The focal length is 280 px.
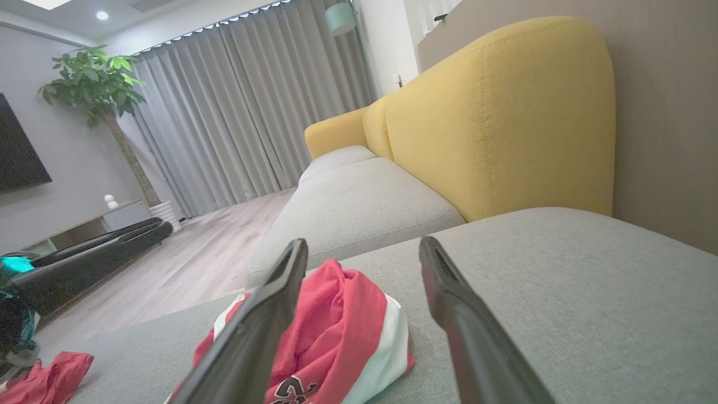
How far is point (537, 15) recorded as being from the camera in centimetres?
68.1

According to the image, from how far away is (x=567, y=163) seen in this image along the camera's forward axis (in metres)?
0.547

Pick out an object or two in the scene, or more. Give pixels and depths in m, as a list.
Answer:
- garment [348,330]: 0.211 m

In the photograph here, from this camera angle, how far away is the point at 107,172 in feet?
8.900

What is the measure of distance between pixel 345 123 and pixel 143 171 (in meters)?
2.270

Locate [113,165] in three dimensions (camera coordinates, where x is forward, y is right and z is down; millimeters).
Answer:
(2812, -2578, -622)

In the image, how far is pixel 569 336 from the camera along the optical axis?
221mm

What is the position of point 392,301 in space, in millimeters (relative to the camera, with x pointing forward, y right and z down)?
(264, 32, 73)

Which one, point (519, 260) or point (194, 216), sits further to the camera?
point (194, 216)

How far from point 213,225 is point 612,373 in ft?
10.484

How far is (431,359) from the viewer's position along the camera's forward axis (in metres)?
0.234

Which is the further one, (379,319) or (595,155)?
(595,155)

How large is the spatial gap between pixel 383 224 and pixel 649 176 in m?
0.543

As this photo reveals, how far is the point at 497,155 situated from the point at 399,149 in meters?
0.863

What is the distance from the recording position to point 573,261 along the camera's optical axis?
0.303m

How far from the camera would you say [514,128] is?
0.522 meters

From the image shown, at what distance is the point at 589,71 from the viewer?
492 mm

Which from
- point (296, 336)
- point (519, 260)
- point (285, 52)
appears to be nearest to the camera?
point (296, 336)
